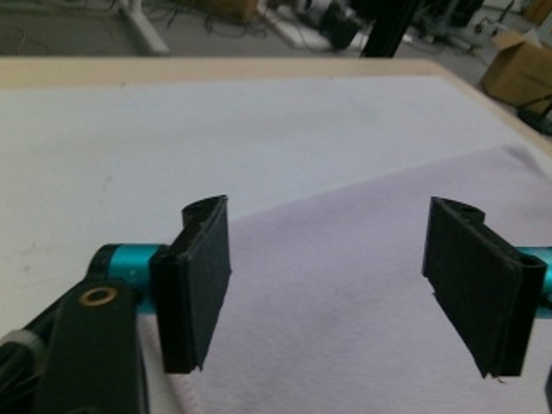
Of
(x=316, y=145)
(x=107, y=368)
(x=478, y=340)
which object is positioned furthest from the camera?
(x=316, y=145)

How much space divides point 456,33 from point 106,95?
3613 mm

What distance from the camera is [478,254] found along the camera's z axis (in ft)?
0.257

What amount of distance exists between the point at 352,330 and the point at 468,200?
0.559 feet

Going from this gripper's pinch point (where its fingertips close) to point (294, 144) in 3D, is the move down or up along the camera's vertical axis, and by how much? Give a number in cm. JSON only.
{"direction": "up", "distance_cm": 5.4}

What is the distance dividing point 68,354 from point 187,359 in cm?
2.1

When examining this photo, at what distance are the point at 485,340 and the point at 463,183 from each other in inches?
10.28

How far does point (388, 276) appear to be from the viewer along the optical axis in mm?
210

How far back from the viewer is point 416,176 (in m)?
0.291

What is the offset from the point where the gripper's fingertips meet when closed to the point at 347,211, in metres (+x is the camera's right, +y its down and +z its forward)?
(0.032, -0.005, 0.127)

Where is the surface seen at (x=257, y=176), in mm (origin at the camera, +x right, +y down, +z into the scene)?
(-11, -19, 239)

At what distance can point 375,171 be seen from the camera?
0.919ft

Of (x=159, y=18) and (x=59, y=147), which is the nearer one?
(x=59, y=147)

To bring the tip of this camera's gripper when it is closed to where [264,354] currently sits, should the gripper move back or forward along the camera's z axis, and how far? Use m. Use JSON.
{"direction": "forward", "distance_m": 0.047}

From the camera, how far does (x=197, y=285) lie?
7.4cm

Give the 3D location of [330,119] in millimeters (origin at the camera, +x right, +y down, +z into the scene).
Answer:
(46, -74, 316)

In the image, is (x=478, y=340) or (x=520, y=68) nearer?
(x=478, y=340)

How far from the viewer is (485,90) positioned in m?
2.481

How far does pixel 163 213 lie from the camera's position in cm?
19.9

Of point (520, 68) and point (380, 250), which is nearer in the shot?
point (380, 250)

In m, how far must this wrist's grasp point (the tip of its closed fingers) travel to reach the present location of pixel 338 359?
0.083

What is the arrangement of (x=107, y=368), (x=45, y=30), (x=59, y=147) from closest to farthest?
(x=107, y=368), (x=59, y=147), (x=45, y=30)

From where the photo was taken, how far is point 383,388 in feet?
0.535

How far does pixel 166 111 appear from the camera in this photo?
0.263 m

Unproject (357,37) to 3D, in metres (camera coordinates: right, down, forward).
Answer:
(0.505, -1.045, 2.275)

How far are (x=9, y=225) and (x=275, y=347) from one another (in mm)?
130

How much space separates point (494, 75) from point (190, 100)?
276.4cm
